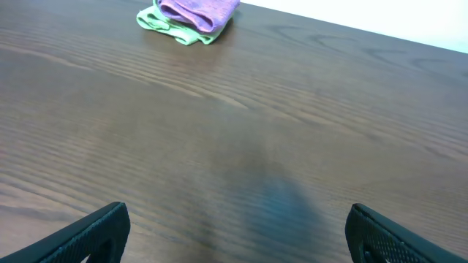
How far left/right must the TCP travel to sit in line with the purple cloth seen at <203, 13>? Left by 2.0 inches
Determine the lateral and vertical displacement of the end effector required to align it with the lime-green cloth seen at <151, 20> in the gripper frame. Left by 5.5 inches, then up by 2.6 inches
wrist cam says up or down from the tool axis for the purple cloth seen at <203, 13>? Up
